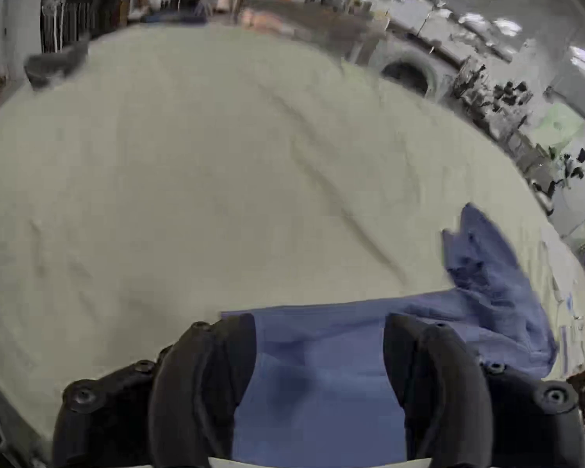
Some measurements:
camera to the point at column 503, row 239 distance pls
approx. 29.4 centimeters
How far does the point at column 443, row 232 sit from the point at column 228, row 38?
approx. 65.8 centimeters
When you look at this picture and think about how far things are from the camera, which would you say is nearer, the point at column 490, row 315 or the point at column 228, row 38?
the point at column 490, row 315
How much distance separates the camera from the point at column 443, row 232?
approx. 27.0 centimeters
From the point at column 318, row 75, how far is the point at column 503, row 239?
approx. 52.5 centimeters
how far away is the point at column 253, row 296 from the camera in this shot
approx. 16.8 centimeters
How much depth separates the point at column 384, row 236 from the point at column 318, row 75?
approx. 17.9 centimeters
